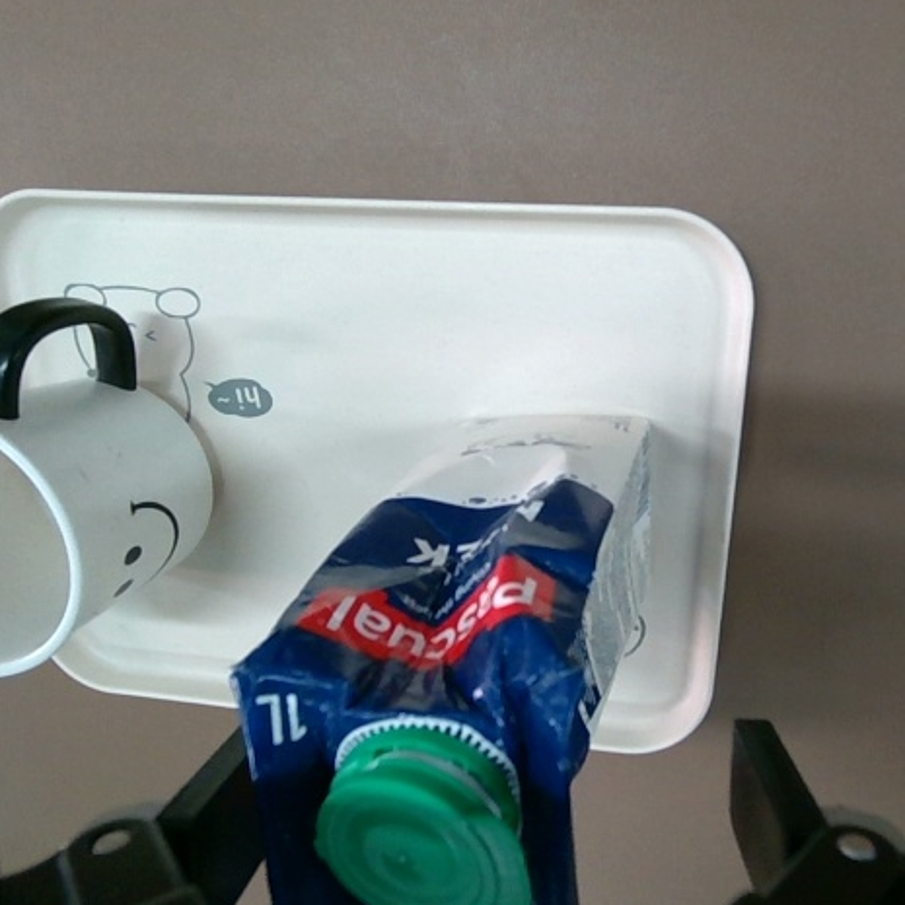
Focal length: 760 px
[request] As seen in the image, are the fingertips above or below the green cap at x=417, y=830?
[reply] Above.
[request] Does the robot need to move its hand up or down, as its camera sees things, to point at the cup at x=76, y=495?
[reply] up
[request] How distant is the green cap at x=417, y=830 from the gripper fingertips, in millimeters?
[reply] 57
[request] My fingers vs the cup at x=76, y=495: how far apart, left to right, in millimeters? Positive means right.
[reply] -146
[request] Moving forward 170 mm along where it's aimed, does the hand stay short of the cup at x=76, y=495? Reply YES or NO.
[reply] NO.
